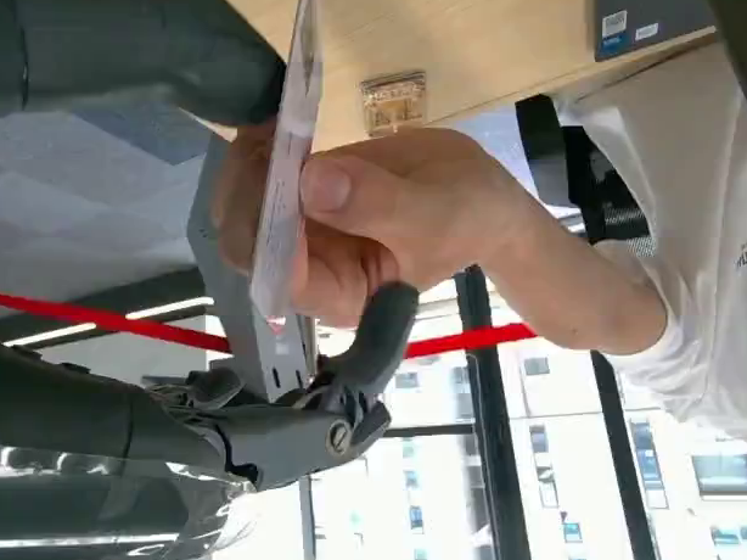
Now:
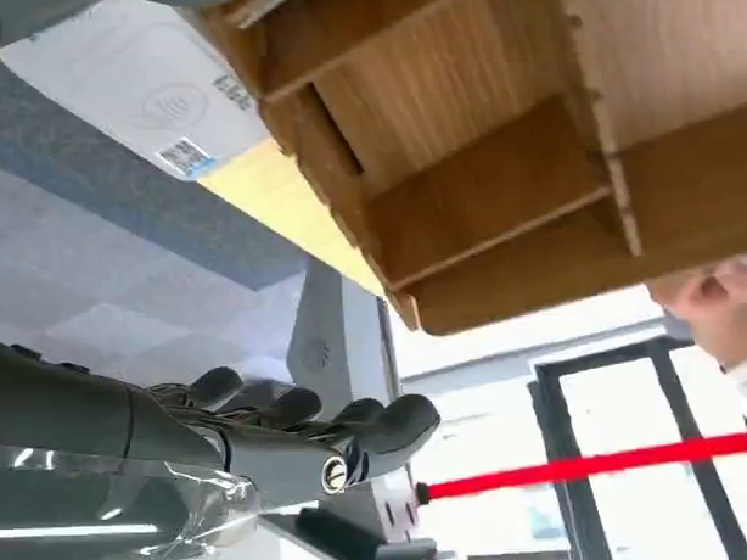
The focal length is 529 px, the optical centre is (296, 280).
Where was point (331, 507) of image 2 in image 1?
[220, 369]
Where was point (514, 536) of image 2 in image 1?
[427, 407]
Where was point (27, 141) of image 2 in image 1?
out of view
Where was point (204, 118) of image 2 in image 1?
out of view
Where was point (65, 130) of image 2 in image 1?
out of view
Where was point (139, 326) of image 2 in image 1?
[51, 201]
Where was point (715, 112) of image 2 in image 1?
out of view
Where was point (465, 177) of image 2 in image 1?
out of view
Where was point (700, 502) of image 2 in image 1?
[590, 375]
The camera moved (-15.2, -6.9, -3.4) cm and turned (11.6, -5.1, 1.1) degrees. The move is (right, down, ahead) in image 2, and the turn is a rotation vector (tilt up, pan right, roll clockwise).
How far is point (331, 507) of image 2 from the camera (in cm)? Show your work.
Match in image 1: (220, 369)
Lens distortion: small
Corrected for the turn = (220, 369) rotated by (-11.6, 5.1, -1.1) degrees = (268, 484)
Disparity in x = 268 - 331 = -63 px
Pixels from centre = 268 - 296 = -28 px
Depth = (focal length * move right - pixels from centre * move ahead) / disparity = (529 * (-15.2) - (-28) * (-3.4)) / (-63) = (-8040.8 - 95.2) / (-63) = -8136 / (-63) = 129.1 cm
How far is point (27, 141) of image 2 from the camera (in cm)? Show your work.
Match in image 1: out of view, so can't triangulate
Estimated depth ≈ 142.2 cm
